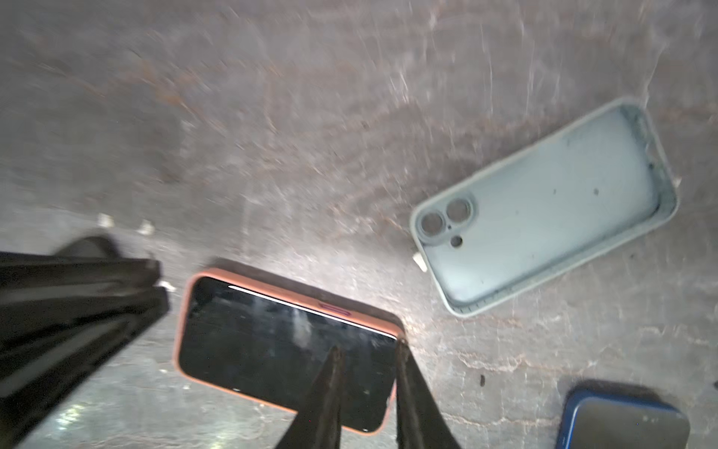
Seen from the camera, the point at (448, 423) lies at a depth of 17.9 cm.
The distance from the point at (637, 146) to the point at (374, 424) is 23.8 cm.
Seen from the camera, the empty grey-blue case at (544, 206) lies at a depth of 16.2 cm.
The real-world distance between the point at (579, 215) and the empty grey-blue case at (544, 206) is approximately 2.3 cm.
